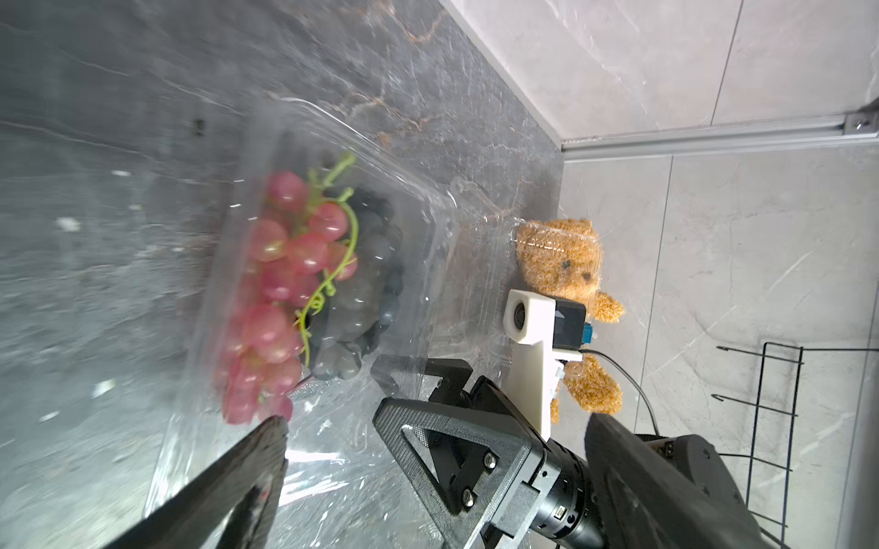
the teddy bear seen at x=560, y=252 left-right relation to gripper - Right
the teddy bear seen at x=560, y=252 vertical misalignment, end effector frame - 4 in down
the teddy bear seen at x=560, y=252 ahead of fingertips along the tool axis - 13 in
